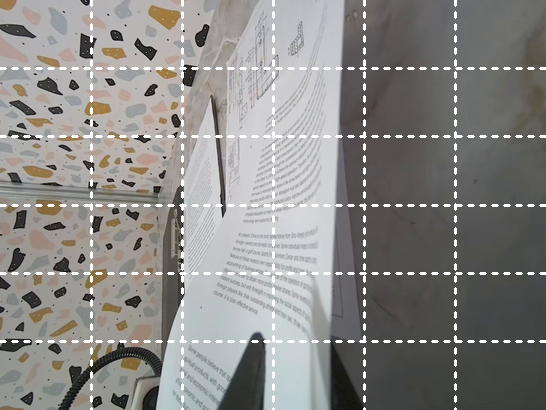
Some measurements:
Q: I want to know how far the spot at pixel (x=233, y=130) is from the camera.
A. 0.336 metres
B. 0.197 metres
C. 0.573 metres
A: A. 0.336 metres
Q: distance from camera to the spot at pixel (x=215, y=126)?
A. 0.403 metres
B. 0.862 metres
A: A. 0.403 metres
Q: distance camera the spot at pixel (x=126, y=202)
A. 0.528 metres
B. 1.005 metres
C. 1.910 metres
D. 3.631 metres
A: B. 1.005 metres
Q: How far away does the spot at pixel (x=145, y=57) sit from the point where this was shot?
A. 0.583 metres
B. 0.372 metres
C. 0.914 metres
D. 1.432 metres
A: A. 0.583 metres
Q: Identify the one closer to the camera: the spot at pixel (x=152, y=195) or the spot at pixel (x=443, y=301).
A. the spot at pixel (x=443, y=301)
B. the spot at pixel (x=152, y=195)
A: A. the spot at pixel (x=443, y=301)
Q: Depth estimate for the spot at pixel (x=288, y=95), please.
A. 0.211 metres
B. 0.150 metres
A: A. 0.211 metres
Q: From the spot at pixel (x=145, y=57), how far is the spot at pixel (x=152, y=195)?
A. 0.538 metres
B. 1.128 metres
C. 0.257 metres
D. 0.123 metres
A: A. 0.538 metres
